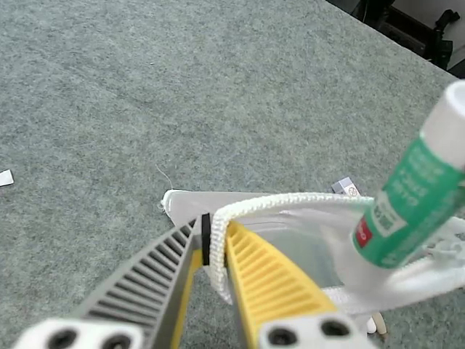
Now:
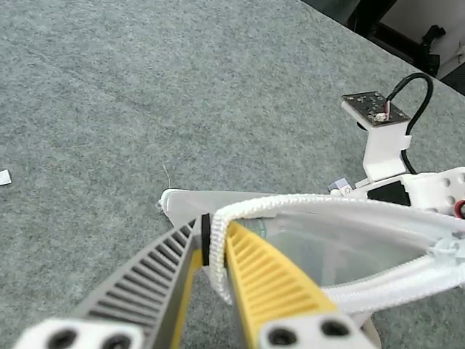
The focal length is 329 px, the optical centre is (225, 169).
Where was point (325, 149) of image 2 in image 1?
[329, 147]
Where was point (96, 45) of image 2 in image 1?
[98, 40]
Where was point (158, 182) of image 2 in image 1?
[160, 181]
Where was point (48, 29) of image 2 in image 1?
[48, 24]
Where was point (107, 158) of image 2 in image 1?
[109, 157]
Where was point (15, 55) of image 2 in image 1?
[16, 52]
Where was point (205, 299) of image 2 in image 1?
[206, 298]
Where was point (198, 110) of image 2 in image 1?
[201, 107]
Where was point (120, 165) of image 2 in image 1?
[122, 164]
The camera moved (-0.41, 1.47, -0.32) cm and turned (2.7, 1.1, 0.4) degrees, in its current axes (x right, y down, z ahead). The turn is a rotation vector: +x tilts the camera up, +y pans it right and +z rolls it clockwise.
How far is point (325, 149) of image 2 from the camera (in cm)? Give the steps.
Same point in image 1: (329, 147)
Lens distortion: small
Corrected for the turn = (329, 147) rotated by (-2.7, -1.1, -0.4) degrees = (322, 162)
Disparity in y = 162 - 149 = 13 px
Pixels from centre = 162 - 169 = -7 px
Depth = (focal length * move down - pixels from centre * move ahead) / disparity = (329 * 1.47 - (-7) * (-0.32)) / 13 = (483.63 - 2.24) / 13 = 481.39 / 13 = 37.0 cm
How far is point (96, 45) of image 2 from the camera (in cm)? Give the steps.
Same point in image 1: (98, 40)
Lens distortion: small
Corrected for the turn = (98, 40) rotated by (-2.7, -1.1, -0.4) degrees = (92, 58)
Disparity in y = 58 - 45 = 13 px
Pixels from centre = 58 - 169 = -111 px
Depth = (focal length * move down - pixels from centre * move ahead) / disparity = (329 * 1.47 - (-111) * (-0.32)) / 13 = (483.63 - 35.52) / 13 = 448.11 / 13 = 34.5 cm
